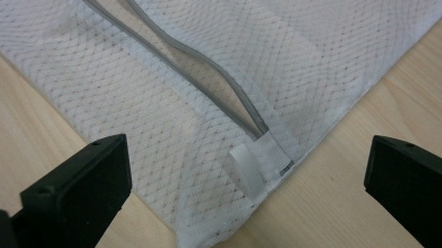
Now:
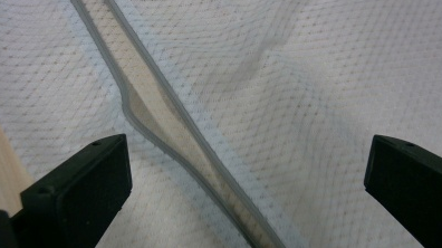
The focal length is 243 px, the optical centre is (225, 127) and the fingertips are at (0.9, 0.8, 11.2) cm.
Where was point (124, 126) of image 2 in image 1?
[84, 10]
